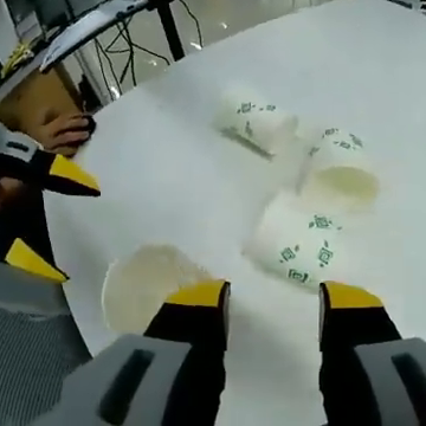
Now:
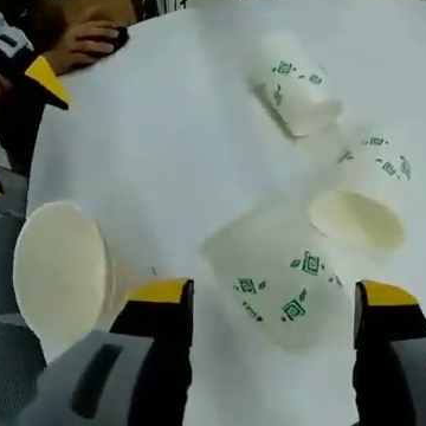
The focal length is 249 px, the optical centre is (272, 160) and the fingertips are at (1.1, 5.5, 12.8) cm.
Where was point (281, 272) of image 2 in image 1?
[305, 234]
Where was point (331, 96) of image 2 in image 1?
[287, 114]
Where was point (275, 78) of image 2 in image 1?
[241, 118]
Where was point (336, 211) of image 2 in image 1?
[321, 192]
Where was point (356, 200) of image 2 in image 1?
[332, 172]
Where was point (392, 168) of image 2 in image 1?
[346, 144]
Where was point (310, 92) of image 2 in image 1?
[271, 118]
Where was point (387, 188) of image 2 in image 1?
[350, 158]
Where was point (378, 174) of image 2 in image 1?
[339, 151]
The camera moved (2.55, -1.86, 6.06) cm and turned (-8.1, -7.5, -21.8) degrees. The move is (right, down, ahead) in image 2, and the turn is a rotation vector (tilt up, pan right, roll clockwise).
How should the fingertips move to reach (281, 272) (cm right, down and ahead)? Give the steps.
Same point in image 1: (305, 234)
Lens distortion: too large to triangulate
Depth by eye ≈ 11.7 cm
Right of the camera ≈ 0.5 cm
Down from the camera ≈ 5.6 cm
Offset = (right, down, depth) − fingertips = (0.5, 5.6, 11.7) − (1.1, 5.5, 12.8) = (-0.6, 0.1, -1.1) cm
Between the fingers? yes
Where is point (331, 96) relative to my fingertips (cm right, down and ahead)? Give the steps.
Same point in image 1: (287, 114)
Lens distortion: too large to triangulate
Depth by eye ≈ 19.7 cm
Right of the camera ≈ 4.9 cm
Down from the camera ≈ -5.3 cm
Offset = (right, down, depth) − fingertips = (4.9, -5.3, 19.7) − (1.1, 5.5, 12.8) = (3.8, -10.8, 6.9) cm
Between the fingers? no
